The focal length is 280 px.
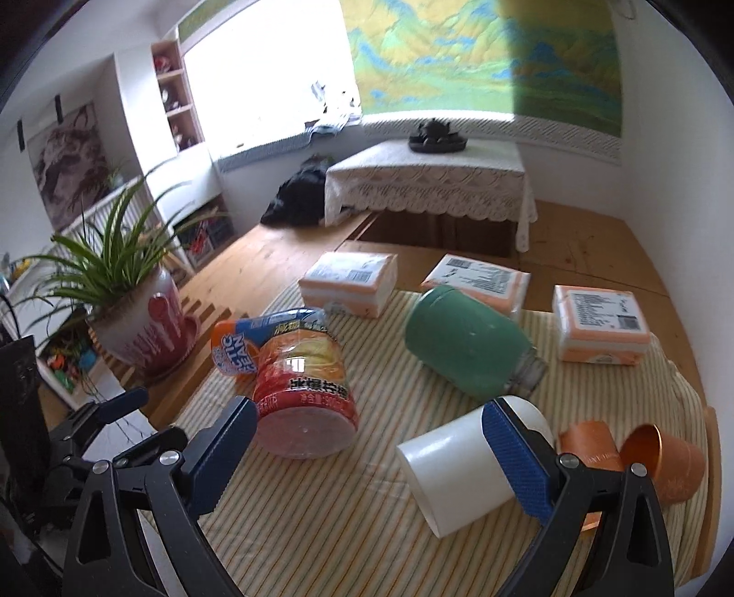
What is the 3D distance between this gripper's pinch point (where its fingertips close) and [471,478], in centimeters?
8.0

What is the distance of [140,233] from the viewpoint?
291 millimetres

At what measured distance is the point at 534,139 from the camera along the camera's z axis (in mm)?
1041

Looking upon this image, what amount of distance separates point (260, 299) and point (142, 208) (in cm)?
164.2

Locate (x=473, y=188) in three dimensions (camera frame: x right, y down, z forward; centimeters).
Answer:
(32.9, -41.2, 78.6)

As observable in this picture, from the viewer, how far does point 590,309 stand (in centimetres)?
23.4

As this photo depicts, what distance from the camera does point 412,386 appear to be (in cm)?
27.1

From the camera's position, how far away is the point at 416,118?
122.1 centimetres

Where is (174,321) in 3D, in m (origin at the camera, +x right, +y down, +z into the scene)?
(-0.289, 0.004, 0.349)

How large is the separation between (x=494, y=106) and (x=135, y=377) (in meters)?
1.700

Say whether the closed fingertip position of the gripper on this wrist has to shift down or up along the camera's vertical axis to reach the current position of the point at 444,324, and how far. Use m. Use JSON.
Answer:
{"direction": "up", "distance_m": 0.031}

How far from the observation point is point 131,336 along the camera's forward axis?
27.9 centimetres

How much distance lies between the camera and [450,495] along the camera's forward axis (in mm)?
132

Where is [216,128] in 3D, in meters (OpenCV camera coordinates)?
(-1.411, -1.753, 1.899)

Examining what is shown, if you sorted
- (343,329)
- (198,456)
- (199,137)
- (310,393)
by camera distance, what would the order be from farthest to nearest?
1. (199,137)
2. (343,329)
3. (310,393)
4. (198,456)

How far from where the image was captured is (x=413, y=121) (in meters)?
1.237

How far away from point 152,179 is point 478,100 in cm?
226.4

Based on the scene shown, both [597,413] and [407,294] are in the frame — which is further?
[407,294]

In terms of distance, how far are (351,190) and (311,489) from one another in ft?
3.290

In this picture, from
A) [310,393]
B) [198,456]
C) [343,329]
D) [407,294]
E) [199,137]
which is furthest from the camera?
[199,137]

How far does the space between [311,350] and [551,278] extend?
891mm

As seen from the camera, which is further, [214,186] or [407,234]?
[214,186]

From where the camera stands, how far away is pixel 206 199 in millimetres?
2061

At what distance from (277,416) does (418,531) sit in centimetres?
13.9

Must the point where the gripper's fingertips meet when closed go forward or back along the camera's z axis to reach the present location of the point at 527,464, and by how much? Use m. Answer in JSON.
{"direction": "back", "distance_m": 0.062}

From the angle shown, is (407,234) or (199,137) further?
(199,137)

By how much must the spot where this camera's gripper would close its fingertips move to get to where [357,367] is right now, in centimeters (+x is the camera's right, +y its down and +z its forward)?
(-1.4, 1.5, 16.9)
